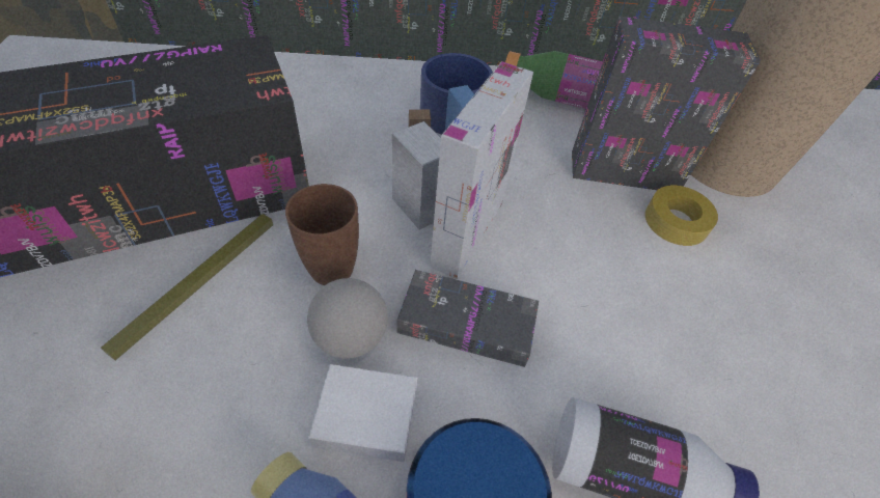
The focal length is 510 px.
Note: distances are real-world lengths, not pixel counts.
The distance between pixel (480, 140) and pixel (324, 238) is 5.0 inches.
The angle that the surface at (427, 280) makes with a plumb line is 90 degrees.
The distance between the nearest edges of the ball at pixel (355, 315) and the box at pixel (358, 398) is 0.2 inches.
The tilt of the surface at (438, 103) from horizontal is 90 degrees.
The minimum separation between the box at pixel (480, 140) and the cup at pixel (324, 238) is 2.2 inches.
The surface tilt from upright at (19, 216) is 0 degrees.
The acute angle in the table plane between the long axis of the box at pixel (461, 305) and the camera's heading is 80 degrees.
